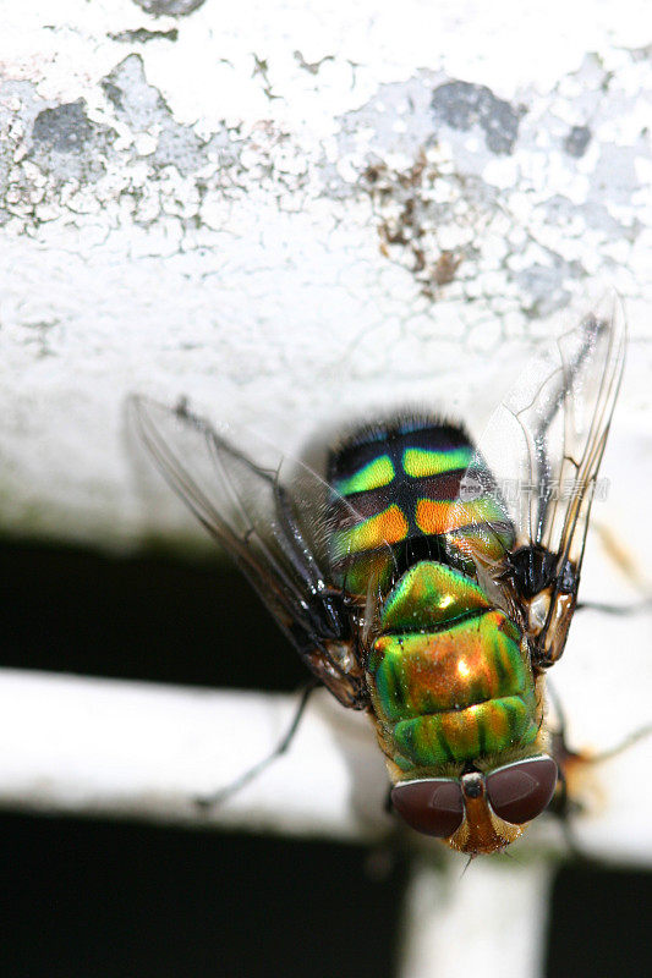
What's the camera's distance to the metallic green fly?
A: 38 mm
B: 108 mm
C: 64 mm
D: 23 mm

A

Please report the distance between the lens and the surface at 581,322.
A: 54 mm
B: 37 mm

B

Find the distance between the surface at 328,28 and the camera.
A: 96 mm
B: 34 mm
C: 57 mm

B

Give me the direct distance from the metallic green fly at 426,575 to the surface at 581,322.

7 mm

